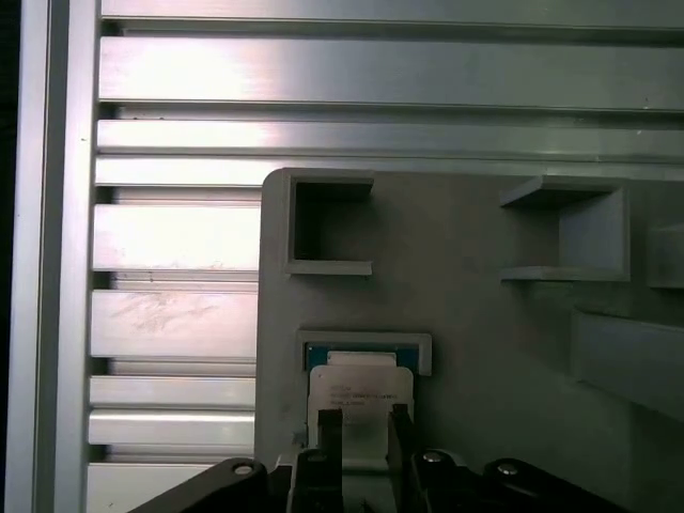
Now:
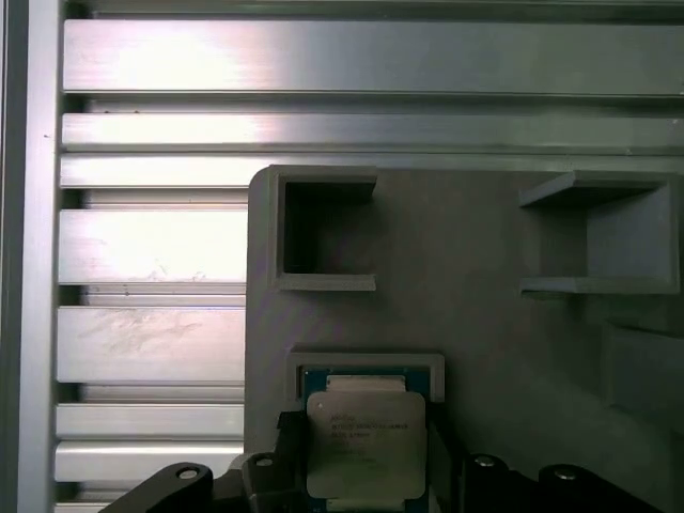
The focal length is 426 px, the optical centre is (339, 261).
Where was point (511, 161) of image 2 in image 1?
[494, 166]
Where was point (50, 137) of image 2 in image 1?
[87, 140]
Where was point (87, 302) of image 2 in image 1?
[116, 287]
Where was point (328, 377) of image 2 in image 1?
[329, 353]
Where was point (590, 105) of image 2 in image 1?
[564, 116]
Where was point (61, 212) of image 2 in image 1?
[95, 206]
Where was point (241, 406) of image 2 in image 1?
[251, 379]
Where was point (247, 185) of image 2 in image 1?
[260, 184]
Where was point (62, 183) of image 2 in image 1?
[97, 181]
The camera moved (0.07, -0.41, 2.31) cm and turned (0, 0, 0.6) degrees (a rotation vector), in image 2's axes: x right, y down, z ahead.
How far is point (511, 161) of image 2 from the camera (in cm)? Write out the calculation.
In image 1: (494, 166)
Lens distortion: small
With the camera's turn undone = (494, 166) rotated by (0, 0, -0.6) degrees = (493, 164)
Parallax in x = 493 − 511 = -18 px
Pixels from centre = 493 − 339 = 154 px
Depth = (focal length × move right − pixels from centre × move ahead) / parallax = (426 × 0.07 − 154 × 2.31) / (-18) = (29.82 − 355.74) / (-18) = -325.92 / (-18) = 18.1 cm
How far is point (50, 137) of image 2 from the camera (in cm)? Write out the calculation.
In image 1: (87, 140)
Lens distortion: small
With the camera's turn undone = (87, 140) rotated by (0, 0, -0.6) degrees = (86, 143)
Parallax in x = 86 − 50 = 36 px
Pixels from centre = 86 − 339 = -253 px
Depth = (focal length × move right − pixels from centre × move ahead) / parallax = (426 × 0.07 − (-253) × 2.31) / 36 = (29.82 − (-584.43)) / 36 = 614.25 / 36 = 17.1 cm
